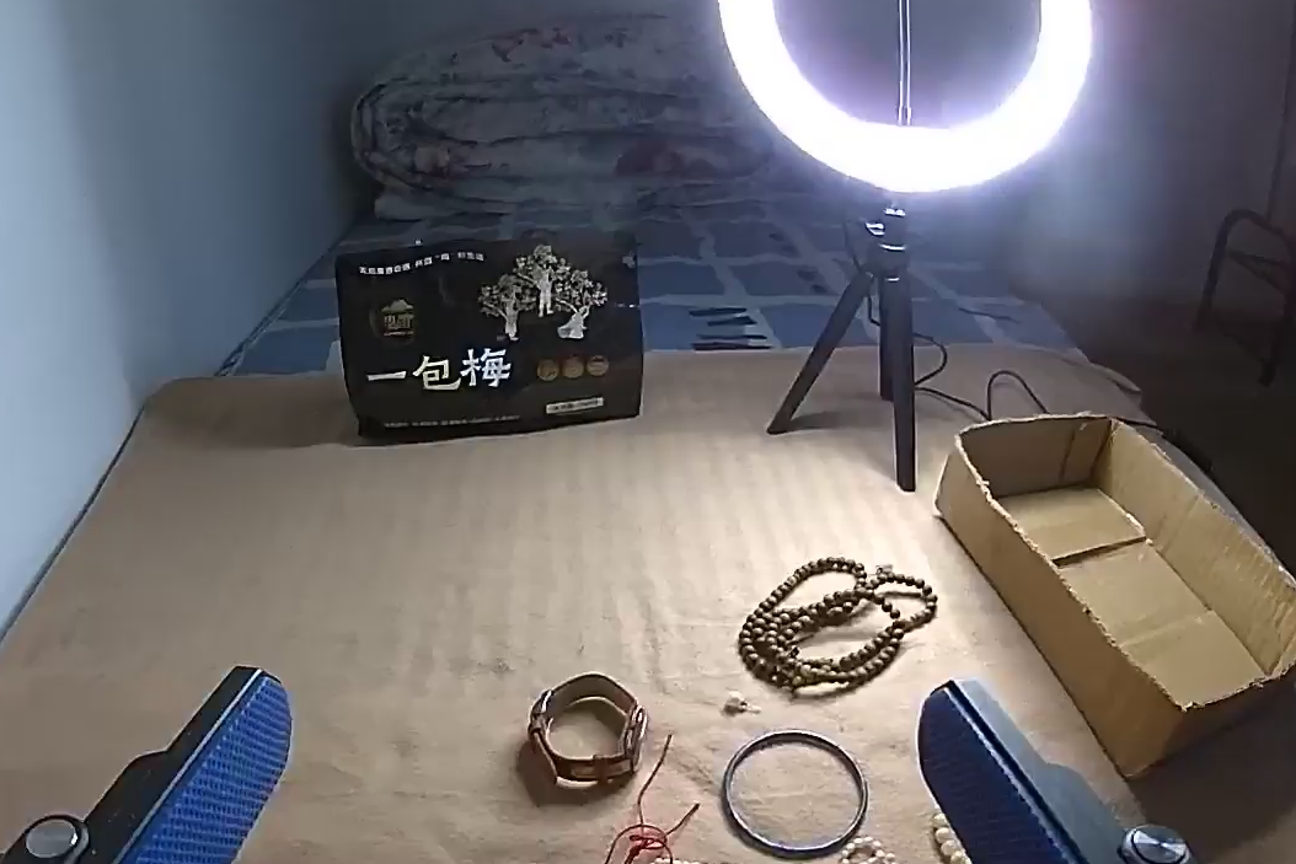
If I'm looking through this camera, how far away is the cardboard box at (1158, 611)?
a) 38 cm
b) 81 cm
a
Could you tell me whether the black snack bag at (461, 333) would fit into a gap 8 cm wide?
a) No
b) Yes
a
What is the maximum extent of the black snack bag at (461, 333)?
a) 23 cm
b) 14 cm
a
dist the cardboard box at (1158, 611) to the brown leather watch at (592, 688)?
a) 54 cm
b) 36 cm
c) 24 cm
d) 16 cm
b
Which has the lower depth value, the tripod at (885, 262) or the brown leather watch at (592, 688)?
a) the tripod
b) the brown leather watch
b
